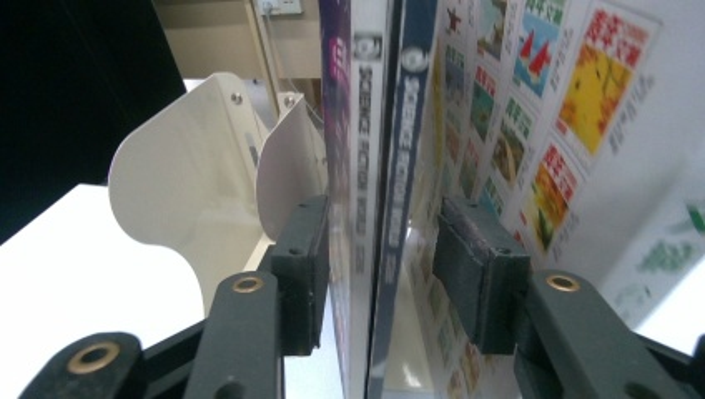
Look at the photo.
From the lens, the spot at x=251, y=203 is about 365 millimetres away.
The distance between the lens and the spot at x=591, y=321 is 57 millimetres.
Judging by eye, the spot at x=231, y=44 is 1493 millimetres from the camera.
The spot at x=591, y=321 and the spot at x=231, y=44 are 1672 millimetres apart.
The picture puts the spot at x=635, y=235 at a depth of 74 millimetres.
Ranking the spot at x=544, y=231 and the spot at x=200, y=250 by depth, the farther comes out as the spot at x=200, y=250.
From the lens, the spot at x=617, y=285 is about 70 millimetres away.
